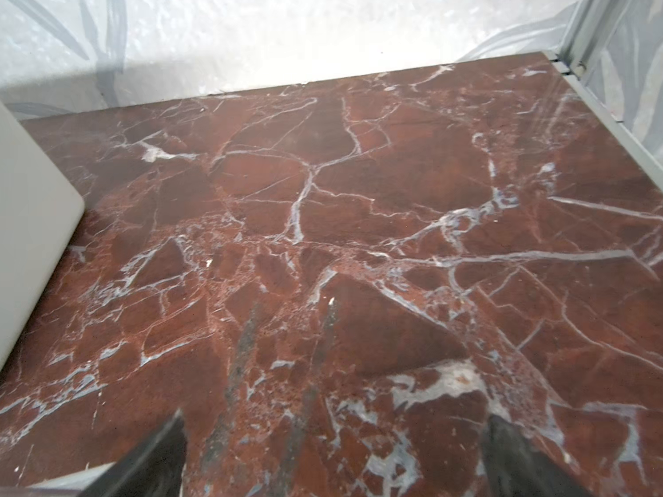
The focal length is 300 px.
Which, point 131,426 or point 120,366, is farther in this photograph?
point 120,366

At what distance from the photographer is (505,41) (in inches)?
14.94

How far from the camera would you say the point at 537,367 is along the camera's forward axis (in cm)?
16.7

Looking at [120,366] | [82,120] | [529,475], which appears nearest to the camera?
[529,475]

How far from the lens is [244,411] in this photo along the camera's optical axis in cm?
17.0

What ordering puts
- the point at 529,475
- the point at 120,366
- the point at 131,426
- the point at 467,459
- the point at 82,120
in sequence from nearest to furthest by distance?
the point at 529,475
the point at 467,459
the point at 131,426
the point at 120,366
the point at 82,120

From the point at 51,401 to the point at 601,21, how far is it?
1.948ft

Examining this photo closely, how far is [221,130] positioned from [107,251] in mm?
161

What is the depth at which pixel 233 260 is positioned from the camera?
23.0 cm

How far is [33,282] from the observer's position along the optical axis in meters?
0.223

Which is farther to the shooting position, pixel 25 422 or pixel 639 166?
pixel 639 166

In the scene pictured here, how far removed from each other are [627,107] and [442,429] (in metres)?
0.394

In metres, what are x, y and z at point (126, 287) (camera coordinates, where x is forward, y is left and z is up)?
(0.227, 0.156, -0.028)

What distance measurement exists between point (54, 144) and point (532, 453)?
49.4 centimetres

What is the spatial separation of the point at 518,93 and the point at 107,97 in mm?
512

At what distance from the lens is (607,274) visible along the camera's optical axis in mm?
193

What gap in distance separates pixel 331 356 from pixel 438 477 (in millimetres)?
78

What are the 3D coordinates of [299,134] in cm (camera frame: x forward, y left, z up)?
(31.1, 3.4, 10.9)

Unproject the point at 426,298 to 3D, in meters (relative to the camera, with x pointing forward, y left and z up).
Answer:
(0.197, -0.062, -0.031)

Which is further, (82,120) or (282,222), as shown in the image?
(82,120)

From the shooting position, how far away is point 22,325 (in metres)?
0.212

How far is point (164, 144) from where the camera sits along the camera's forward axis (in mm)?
326

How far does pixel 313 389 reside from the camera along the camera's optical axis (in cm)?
17.3
